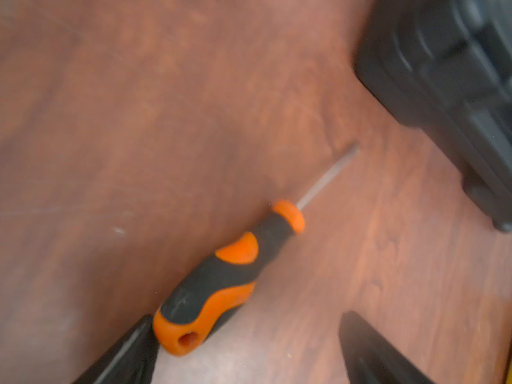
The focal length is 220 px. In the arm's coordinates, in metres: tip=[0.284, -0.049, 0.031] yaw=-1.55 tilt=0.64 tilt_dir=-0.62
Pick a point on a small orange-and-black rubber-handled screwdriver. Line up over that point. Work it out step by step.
Small orange-and-black rubber-handled screwdriver: pixel (225, 276)
Going straight down, the gripper lands at: (236, 301)
Offset right in the picture ~ -0.014 m
Offset up in the picture ~ 0.020 m
Picture right, in the arm's axes = (cos(yaw), sin(yaw)) = (cos(-1.55), sin(-1.55)) = (0.021, -1.000)
Picture up, in the arm's axes = (-sin(yaw), cos(yaw)) = (1.000, 0.021)
Move = offset right * picture right + offset up * picture up = -0.014 * (0.021, -1.000) + 0.020 * (1.000, 0.021) = (0.020, 0.014) m
Target = tip + move = (0.284, -0.049) + (0.020, 0.014) = (0.304, -0.035) m
Distance to move = sqrt(0.020**2 + 0.014**2) = 0.024 m
Lined up already (within 0.02 m)? 0.024 >= 0.02, so no
